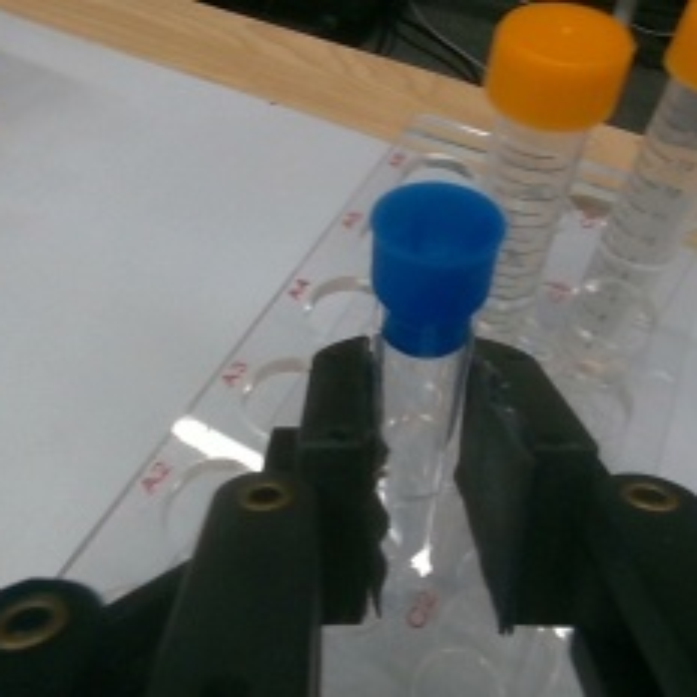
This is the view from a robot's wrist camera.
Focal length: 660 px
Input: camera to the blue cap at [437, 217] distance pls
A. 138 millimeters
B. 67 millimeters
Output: B.
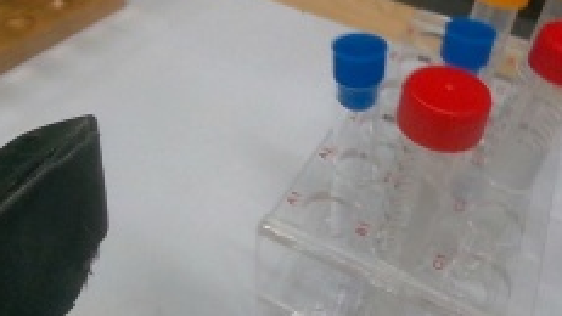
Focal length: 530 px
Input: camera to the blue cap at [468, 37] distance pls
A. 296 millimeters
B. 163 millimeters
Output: B.
